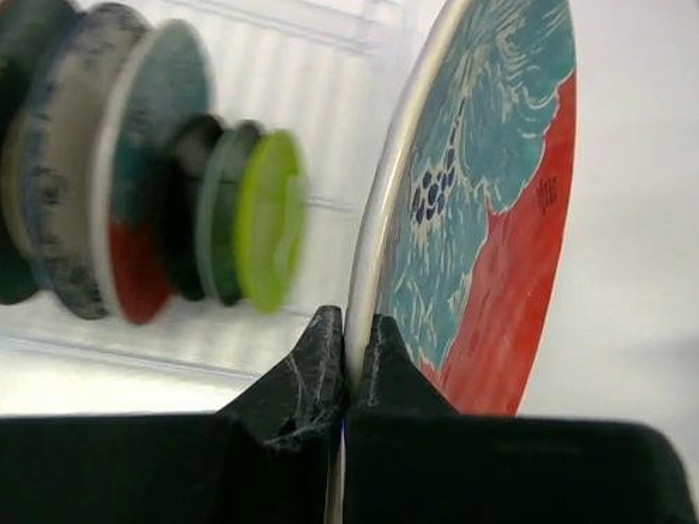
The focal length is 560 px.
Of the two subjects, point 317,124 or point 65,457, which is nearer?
point 65,457

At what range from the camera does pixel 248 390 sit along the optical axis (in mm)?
92

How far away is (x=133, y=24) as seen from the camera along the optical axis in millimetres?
397

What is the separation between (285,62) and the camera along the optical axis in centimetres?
59.2

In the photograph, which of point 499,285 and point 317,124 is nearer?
point 499,285

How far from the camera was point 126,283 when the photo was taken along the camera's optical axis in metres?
0.354

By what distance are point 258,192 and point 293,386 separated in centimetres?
31.8

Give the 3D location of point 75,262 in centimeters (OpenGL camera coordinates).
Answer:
(-16.5, 0.0, -34.3)

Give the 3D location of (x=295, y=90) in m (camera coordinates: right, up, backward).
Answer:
(-0.056, 0.179, -0.584)

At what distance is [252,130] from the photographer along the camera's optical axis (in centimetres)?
41.9

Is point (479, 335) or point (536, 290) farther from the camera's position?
point (536, 290)

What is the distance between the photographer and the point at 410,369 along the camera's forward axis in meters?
0.100

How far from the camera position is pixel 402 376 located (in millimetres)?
97

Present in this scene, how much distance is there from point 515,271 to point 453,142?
0.106m

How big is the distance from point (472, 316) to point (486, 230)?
0.039m

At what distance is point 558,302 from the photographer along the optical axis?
22.41 inches

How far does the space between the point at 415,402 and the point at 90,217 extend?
1.019 feet
